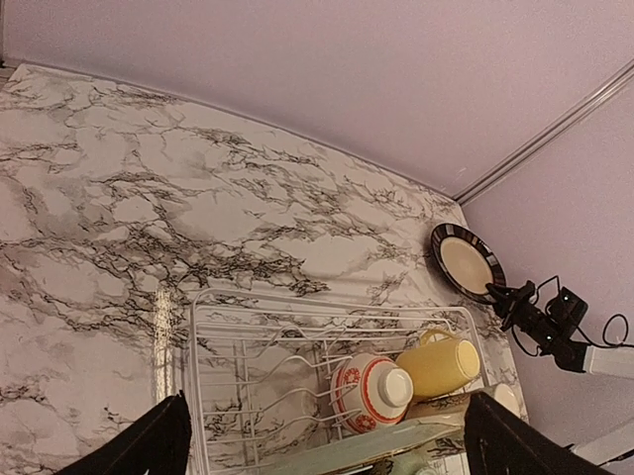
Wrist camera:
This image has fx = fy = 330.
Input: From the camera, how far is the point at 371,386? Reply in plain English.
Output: Seen from the camera, the point at 371,386 lies at a depth of 35.4 centimetres.
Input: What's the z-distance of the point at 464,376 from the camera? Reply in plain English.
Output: As far as I can tell, the point at 464,376 is 36.8 centimetres from the camera.
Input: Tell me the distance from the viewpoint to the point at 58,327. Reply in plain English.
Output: As far as I can tell, the point at 58,327 is 25.3 centimetres from the camera.
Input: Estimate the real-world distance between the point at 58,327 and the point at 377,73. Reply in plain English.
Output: As the crow flies, the point at 58,327 to the point at 377,73 is 61.9 centimetres.
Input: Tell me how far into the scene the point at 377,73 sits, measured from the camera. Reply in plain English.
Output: In camera coordinates, the point at 377,73 has a depth of 55.9 centimetres.
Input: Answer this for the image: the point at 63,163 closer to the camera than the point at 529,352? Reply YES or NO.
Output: YES
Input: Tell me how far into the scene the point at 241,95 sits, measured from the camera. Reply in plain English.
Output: In this image, the depth of the point at 241,95 is roughly 54.8 centimetres.
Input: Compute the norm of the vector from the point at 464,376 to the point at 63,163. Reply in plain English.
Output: The distance of the point at 464,376 from the point at 63,163 is about 57.1 centimetres.
